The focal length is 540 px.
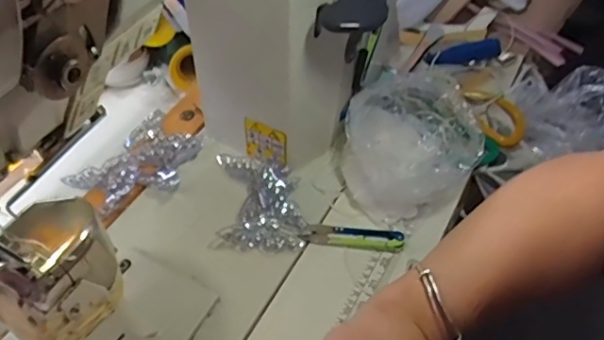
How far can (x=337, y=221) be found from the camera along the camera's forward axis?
0.55 meters

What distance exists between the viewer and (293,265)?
1.648ft

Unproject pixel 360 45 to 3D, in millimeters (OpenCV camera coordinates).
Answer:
(59, -126, 552)

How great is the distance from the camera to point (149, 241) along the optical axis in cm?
52.3

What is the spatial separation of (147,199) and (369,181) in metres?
0.23

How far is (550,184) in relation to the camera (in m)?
0.36

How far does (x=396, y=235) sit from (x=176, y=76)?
35.8cm

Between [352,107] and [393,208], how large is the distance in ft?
0.35

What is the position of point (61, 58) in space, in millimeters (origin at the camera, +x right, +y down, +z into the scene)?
(-96, -45, 217)

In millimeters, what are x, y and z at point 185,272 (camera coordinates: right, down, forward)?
(-109, 95, 506)

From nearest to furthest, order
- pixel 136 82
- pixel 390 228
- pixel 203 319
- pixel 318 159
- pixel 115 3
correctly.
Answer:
pixel 115 3 → pixel 203 319 → pixel 390 228 → pixel 318 159 → pixel 136 82

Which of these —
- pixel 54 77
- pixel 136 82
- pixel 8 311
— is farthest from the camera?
pixel 136 82

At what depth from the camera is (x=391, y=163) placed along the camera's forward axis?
0.50 m

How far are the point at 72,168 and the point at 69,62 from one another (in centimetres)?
47.6

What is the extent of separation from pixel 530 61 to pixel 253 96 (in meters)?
0.42

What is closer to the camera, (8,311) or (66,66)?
(66,66)

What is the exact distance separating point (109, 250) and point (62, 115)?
0.13 metres

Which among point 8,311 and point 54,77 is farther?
point 8,311

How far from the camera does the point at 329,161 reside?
23.57 inches

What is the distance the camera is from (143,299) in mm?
483

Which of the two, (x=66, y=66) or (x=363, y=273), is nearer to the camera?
(x=66, y=66)

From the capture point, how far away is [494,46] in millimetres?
673

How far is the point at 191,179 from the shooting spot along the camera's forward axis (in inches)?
22.34
